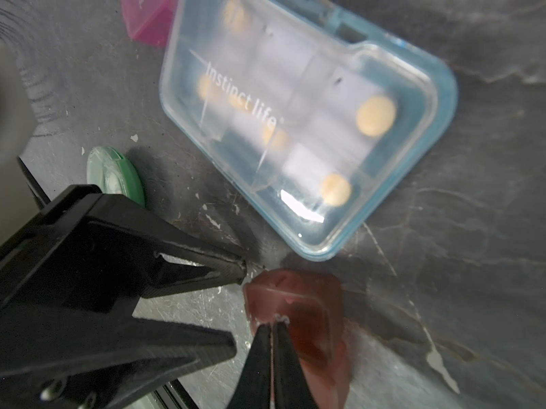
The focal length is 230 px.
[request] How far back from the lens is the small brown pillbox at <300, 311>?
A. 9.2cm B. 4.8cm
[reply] A
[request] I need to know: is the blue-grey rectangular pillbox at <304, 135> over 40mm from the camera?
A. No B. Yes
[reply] B
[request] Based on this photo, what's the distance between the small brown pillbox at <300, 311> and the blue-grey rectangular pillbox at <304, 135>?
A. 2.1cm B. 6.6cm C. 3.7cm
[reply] B
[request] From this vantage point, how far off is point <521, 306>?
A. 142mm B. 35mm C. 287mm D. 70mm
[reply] D
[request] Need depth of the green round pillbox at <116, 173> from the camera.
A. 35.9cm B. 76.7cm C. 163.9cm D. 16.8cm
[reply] D
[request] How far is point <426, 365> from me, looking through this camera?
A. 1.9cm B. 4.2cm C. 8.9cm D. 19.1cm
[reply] C
